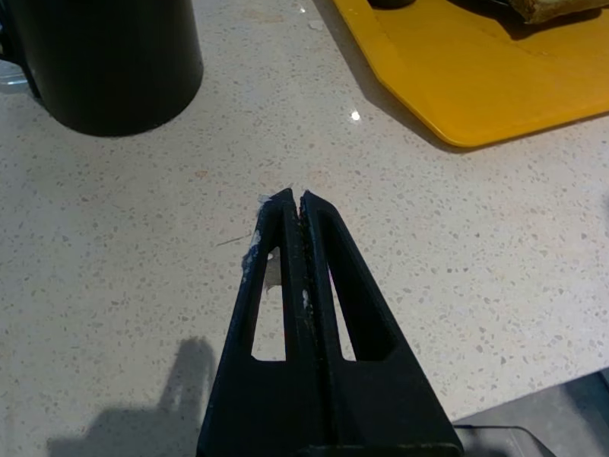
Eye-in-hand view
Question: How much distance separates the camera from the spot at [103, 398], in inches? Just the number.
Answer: 10.8

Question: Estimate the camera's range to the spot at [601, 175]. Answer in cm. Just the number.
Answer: 39.2

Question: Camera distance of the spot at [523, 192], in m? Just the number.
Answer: 0.376

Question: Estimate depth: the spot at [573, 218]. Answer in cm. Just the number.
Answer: 37.0

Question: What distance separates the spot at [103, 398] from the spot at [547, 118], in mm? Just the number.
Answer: 388

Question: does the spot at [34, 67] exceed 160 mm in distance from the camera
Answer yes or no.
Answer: Yes.

